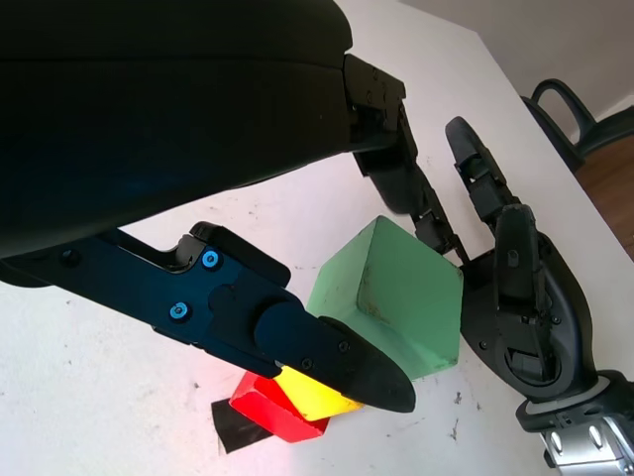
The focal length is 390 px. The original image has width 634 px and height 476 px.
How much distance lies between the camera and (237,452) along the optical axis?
0.21 m

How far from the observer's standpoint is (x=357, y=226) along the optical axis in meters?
0.35

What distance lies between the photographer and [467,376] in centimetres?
31.8
